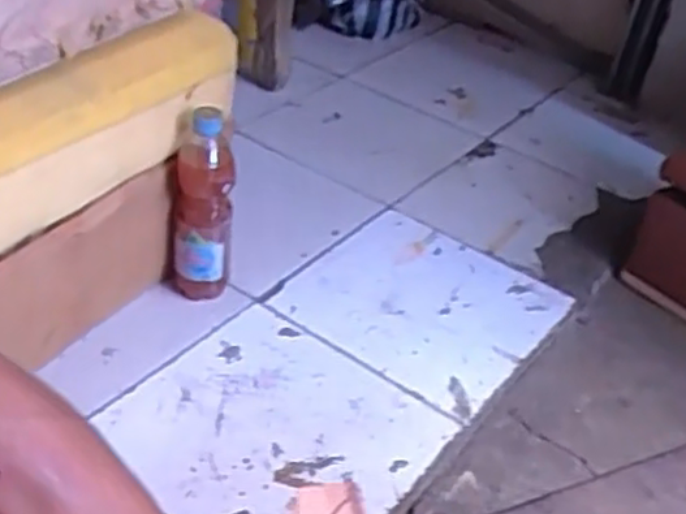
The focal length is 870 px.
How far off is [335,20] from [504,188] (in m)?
0.571

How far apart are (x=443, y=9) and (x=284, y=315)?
97.2cm

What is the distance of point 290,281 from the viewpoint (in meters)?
1.068

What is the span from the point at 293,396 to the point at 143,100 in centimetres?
34.4

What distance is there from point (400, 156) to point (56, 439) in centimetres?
106.0

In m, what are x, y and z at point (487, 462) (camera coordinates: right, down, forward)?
(0.151, 0.216, 0.910)

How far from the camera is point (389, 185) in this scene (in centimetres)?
129.4

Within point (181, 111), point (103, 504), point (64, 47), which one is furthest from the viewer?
point (181, 111)

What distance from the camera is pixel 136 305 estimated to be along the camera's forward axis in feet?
3.267

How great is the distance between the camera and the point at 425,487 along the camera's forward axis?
2.814 feet

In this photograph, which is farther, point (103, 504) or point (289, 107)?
point (289, 107)

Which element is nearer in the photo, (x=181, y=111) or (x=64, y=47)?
(x=64, y=47)

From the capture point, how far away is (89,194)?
0.838 m

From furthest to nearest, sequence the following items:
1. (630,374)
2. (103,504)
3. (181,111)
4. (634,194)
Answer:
(634,194)
(630,374)
(181,111)
(103,504)

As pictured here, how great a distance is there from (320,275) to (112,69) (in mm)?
391

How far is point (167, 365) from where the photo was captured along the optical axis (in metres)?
0.929

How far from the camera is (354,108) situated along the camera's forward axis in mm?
1457

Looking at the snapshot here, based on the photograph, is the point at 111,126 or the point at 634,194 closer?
the point at 111,126

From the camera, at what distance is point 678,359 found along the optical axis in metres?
1.087

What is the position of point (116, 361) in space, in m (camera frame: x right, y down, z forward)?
(-0.248, 0.114, 0.932)

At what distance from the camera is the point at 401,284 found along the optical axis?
3.610 feet

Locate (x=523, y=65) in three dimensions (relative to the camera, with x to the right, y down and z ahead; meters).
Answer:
(0.346, -0.367, 1.707)

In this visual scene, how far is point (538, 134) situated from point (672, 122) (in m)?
0.296
